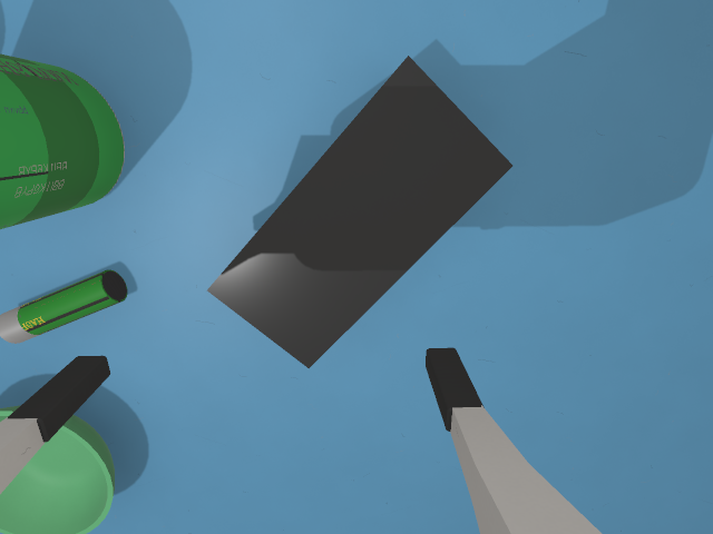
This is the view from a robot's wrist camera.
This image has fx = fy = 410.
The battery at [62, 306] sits 8.3 inches from the camera.
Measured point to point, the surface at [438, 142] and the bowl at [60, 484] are 12.1 inches apart.
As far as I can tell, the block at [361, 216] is 6.7 inches from the camera.
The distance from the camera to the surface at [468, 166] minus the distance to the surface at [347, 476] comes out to -4.1 inches.
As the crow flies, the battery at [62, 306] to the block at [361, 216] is 6.4 inches.
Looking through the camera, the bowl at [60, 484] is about 10.3 inches away.
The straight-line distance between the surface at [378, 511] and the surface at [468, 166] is 9.3 inches.
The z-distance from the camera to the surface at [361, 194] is 6.6 inches.
